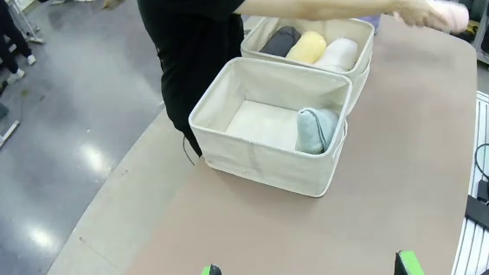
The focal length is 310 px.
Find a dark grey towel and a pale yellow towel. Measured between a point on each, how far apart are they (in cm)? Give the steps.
Dark grey towel: at (283, 40), depth ≈ 78.9 cm
Pale yellow towel: at (308, 50), depth ≈ 74.5 cm
Gap in the image plane ≈ 7.8 cm
Depth gap = 78.9 − 74.5 = 4.4 cm
Distance = √(gap in the image plane² + depth gap²) = √(7.8² + 4.4²) = 9.0 cm
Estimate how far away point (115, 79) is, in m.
2.289
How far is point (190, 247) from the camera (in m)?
0.601
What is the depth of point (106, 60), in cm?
246.9
